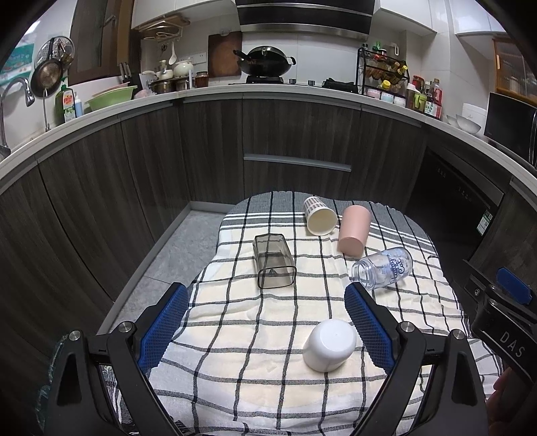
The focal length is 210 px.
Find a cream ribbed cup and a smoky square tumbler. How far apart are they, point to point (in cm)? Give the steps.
Cream ribbed cup: pixel (319, 215), depth ~ 45.6 cm
Smoky square tumbler: pixel (274, 261), depth ~ 38.0 cm
Gap in the image plane ~ 13.8 cm
Depth gap = 45.6 - 38.0 = 7.6 cm
Distance = sqrt(gap in the image plane**2 + depth gap**2) = sqrt(13.8**2 + 7.6**2) = 15.8 cm
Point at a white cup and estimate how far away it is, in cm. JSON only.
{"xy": [330, 344], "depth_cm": 21.6}
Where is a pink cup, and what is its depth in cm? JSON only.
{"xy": [353, 230], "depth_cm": 40.8}
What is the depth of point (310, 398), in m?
0.20
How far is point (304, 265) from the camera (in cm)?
40.5
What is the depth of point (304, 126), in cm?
92.9
